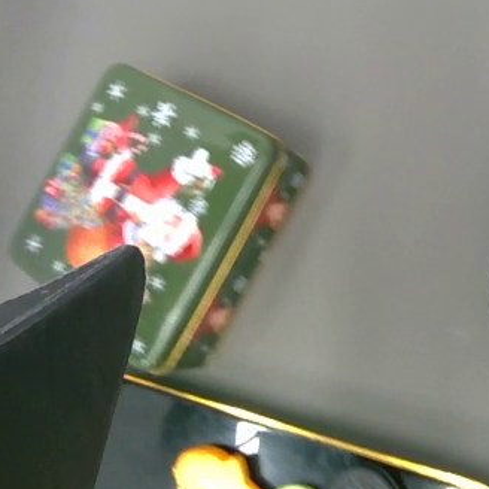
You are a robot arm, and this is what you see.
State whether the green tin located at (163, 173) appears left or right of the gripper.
For the green tin, it's left.
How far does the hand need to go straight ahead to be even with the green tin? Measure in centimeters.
17.1 cm more.
